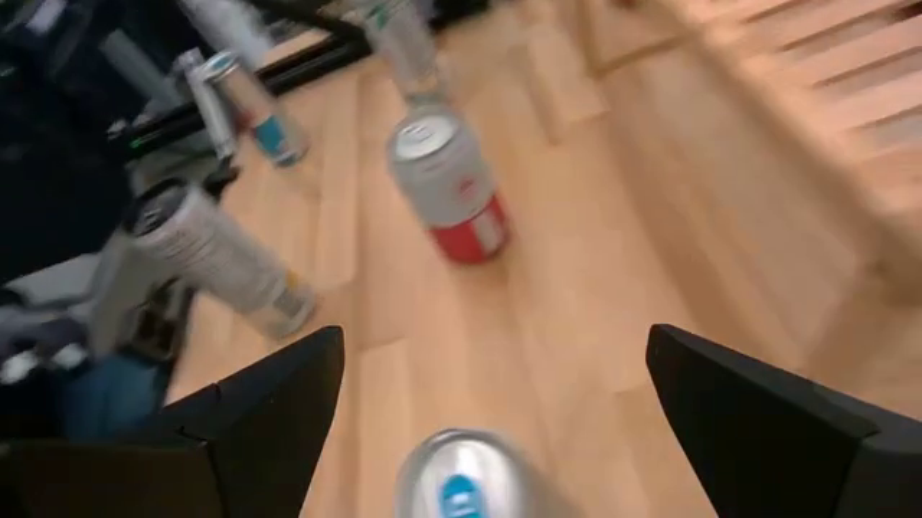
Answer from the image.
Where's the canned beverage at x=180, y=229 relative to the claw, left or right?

I'd say left.

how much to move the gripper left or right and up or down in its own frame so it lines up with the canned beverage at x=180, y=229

Move 19.5cm left and 3.3cm down.

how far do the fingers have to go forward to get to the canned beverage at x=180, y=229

Still 20.3cm.

